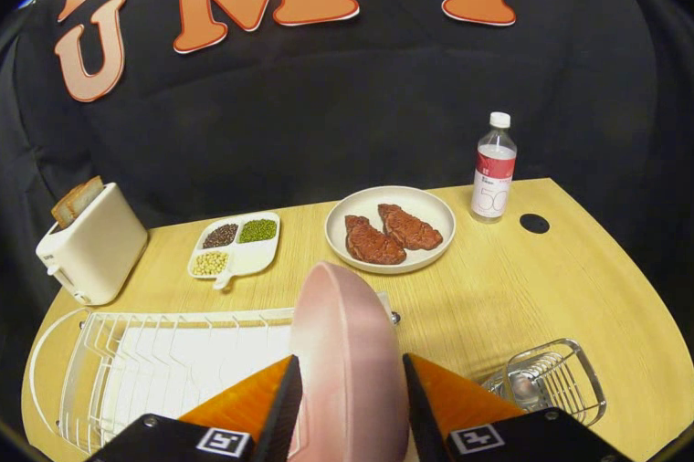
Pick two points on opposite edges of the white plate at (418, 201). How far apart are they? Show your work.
True size ~ 19.6 cm
Opposite edges: (325, 235), (455, 224)
Size in the image = sqrt((455 - 325)**2 + (235 - 224)**2) = 130 px
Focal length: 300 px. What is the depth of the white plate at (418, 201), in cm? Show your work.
Depth = focal length * true size / size in the image = 300 * 19.6 / 130 = 45.2 cm
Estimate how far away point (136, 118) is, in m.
0.48
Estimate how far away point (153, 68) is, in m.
0.41
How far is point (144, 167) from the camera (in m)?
0.58
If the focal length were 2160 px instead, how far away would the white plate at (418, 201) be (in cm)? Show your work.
Depth = focal length * true size / size in the image = 2160 * 19.6 / 130 = 325.7 cm
